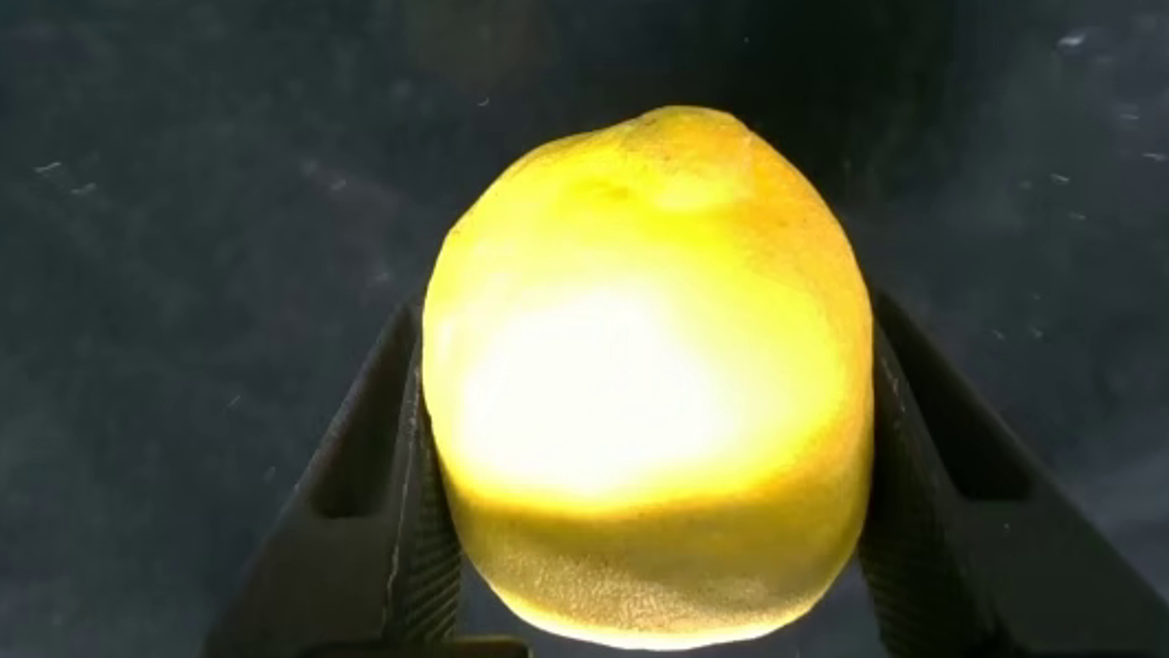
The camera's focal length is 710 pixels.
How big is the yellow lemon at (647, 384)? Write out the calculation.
Physical size ≈ 6.7 cm
Edges: (647, 115), (647, 648)
Size in pixels = 648 - 115 = 533 px
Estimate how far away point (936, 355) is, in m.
0.10
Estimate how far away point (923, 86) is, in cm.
13.3
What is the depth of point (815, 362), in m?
0.08
